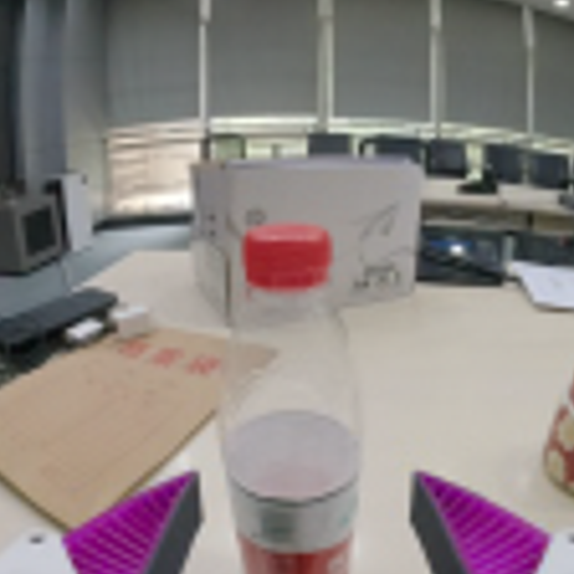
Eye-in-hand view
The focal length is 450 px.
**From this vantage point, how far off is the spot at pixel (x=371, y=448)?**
37.3 centimetres.

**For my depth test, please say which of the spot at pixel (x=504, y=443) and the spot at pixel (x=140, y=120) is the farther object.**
The spot at pixel (x=140, y=120).

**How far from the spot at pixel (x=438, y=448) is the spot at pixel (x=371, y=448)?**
6.1 centimetres.

